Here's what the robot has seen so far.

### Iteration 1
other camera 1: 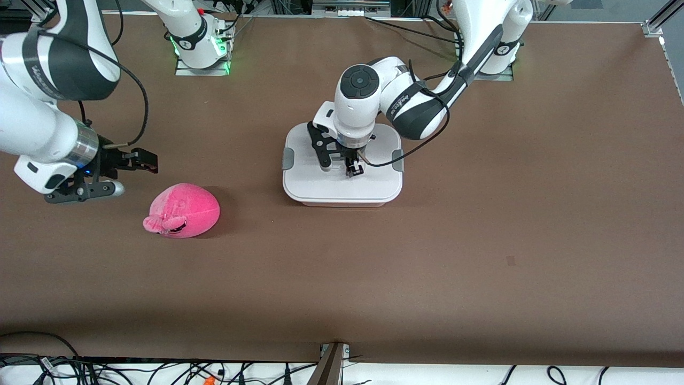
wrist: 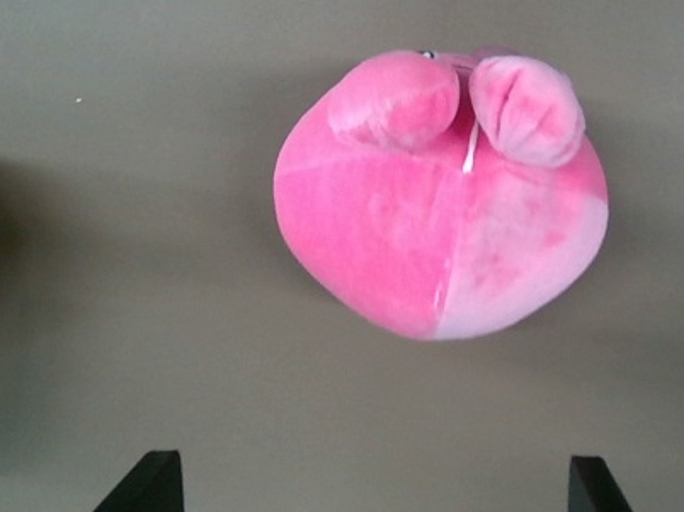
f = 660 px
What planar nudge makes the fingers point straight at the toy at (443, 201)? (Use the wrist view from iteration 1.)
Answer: right: 0.020 m; up: 0.057 m

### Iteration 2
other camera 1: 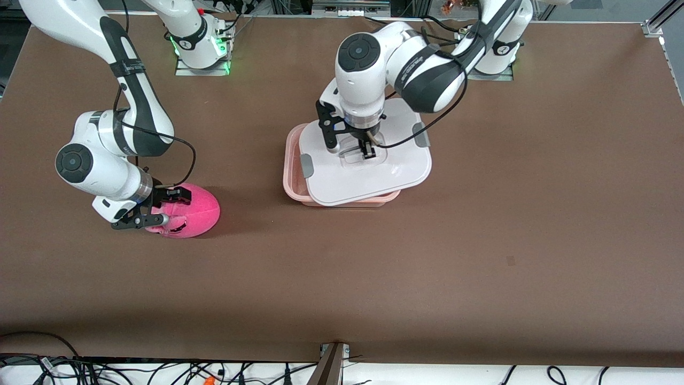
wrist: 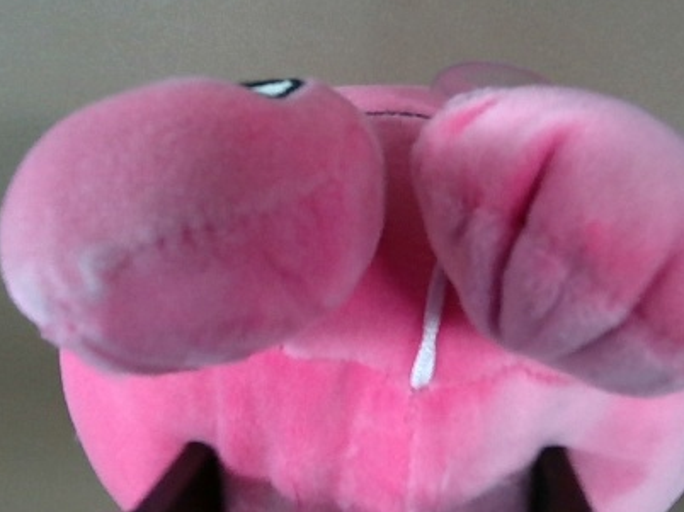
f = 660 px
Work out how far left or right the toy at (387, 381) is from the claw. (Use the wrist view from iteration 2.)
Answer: right: 0.003 m
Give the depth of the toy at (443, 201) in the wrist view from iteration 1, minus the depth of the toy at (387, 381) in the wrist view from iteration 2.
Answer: 0.185 m
